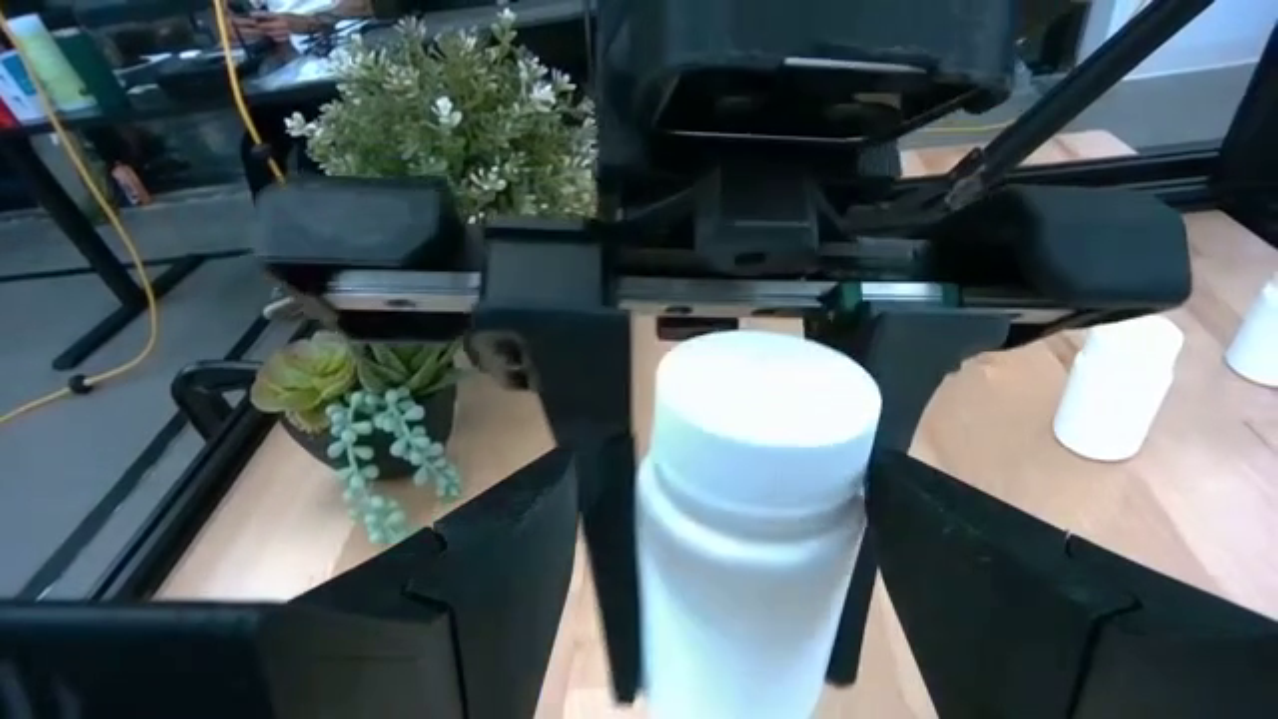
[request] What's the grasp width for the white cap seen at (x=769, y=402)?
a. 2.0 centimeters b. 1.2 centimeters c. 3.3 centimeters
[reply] c
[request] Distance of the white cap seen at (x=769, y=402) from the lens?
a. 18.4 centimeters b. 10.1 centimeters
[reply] b
